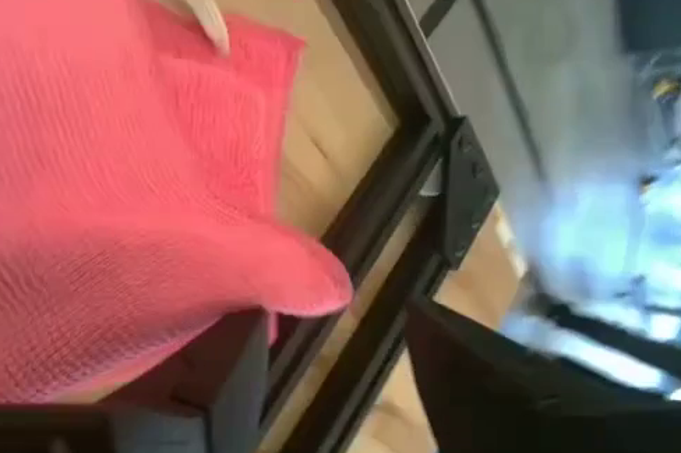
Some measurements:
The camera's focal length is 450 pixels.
**Question:** Find the gripper displacement, left-right and up-down in the camera view, that aligns it with the black frame rail located at (397, 176).
**Answer:** 39 mm to the right and 3 mm up.

**Question:** How far does the camera sit from the black frame rail located at (397, 176)?
**Answer:** Maybe 226 mm.

